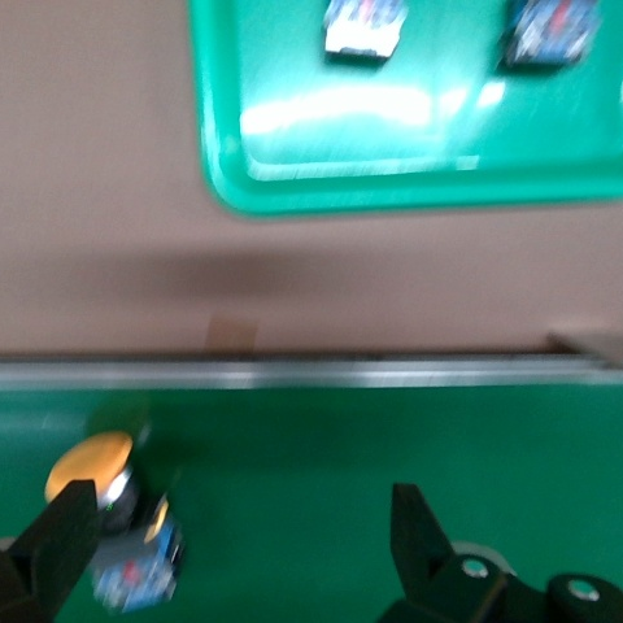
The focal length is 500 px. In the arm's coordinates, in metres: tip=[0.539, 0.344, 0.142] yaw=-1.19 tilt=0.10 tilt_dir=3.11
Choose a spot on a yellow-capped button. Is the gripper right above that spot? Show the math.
Yellow-capped button: at (99, 460)
Where the gripper would land: (264, 405)
Offset right in the picture ≈ -0.081 m
Offset up in the picture ≈ -0.028 m
Picture right, in the arm's axes = (cos(yaw), sin(yaw)) = (cos(-1.19), sin(-1.19)) = (0.372, -0.928)
Picture up, in the arm's axes = (-sin(yaw), cos(yaw)) = (0.928, 0.372)
Move = offset right * picture right + offset up * picture up = -0.081 * (0.372, -0.928) + (-0.028) * (0.928, 0.372) = (-0.056, 0.065) m
Goal = tip + move = (0.539, 0.344) + (-0.056, 0.065) = (0.483, 0.409) m
Distance to move = sqrt((-0.056)^2 + 0.065^2) = 0.086 m
Lined up (within 0.02 m)? 0.086 >= 0.02, so no
